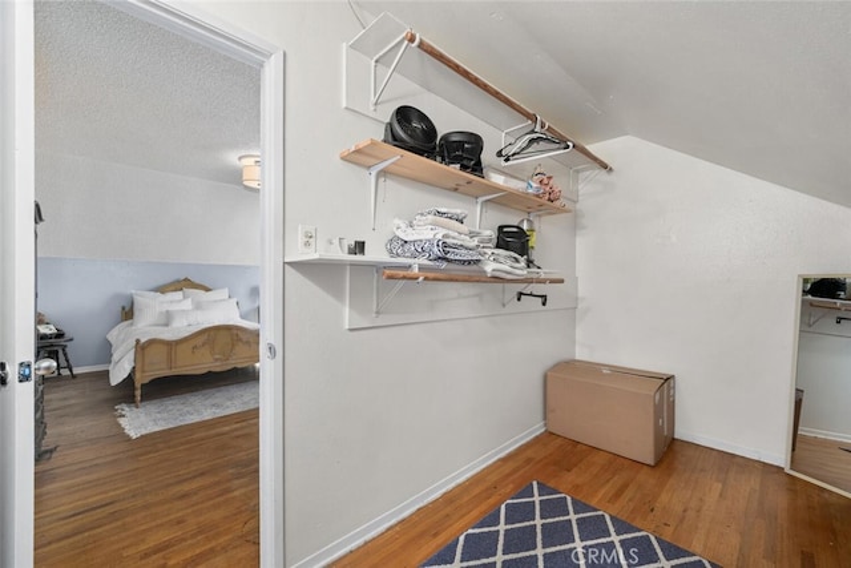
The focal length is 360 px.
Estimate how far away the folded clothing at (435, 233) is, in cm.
158.5
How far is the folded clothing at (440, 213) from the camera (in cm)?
175.7
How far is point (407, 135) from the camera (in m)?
1.61
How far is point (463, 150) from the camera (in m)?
1.80
